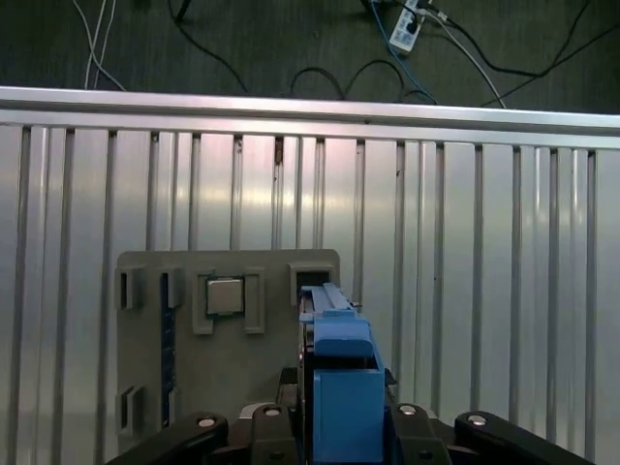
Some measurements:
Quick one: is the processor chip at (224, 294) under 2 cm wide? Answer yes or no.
no
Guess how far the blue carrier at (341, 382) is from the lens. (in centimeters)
11.3 cm
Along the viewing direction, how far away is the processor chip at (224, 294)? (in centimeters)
35.0 cm
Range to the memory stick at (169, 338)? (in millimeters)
349 mm
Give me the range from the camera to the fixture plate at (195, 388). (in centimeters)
35.5 cm
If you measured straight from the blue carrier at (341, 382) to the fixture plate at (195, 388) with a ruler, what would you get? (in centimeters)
28.5 cm
